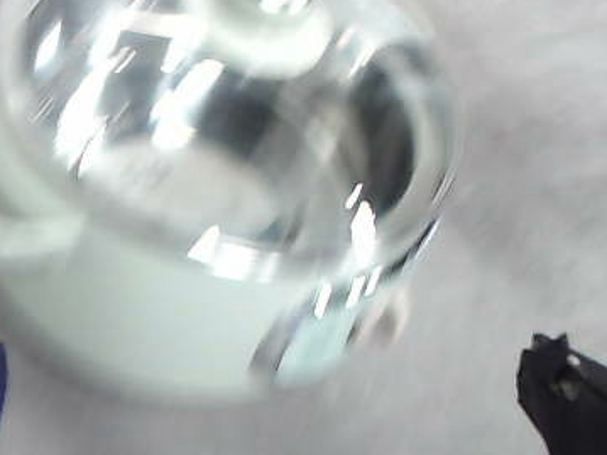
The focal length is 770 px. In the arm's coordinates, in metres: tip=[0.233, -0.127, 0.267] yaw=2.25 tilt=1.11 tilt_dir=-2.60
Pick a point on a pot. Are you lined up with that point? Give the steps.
Pot: at (173, 261)
Spot straight below the gripper: below the picture
Offset right in the picture: about -0.003 m
Offset up in the picture: about 0.116 m
Picture right, in the arm's axes = (cos(yaw), sin(yaw)) = (cos(2.25), sin(2.25)) = (-0.628, 0.778)
Picture up, in the arm's axes = (-sin(yaw), cos(yaw)) = (-0.778, -0.628)
Move = offset right * picture right + offset up * picture up = -0.003 * (-0.628, 0.778) + 0.116 * (-0.778, -0.628) = (-0.088, -0.075) m
Goal = tip + move = (0.233, -0.127) + (-0.088, -0.075) = (0.145, -0.202) m
Length of the move = sqrt((-0.088)^2 + (-0.075)^2) = 0.116 m
Lined up (within 0.02 m)? 0.116 >= 0.02, so no
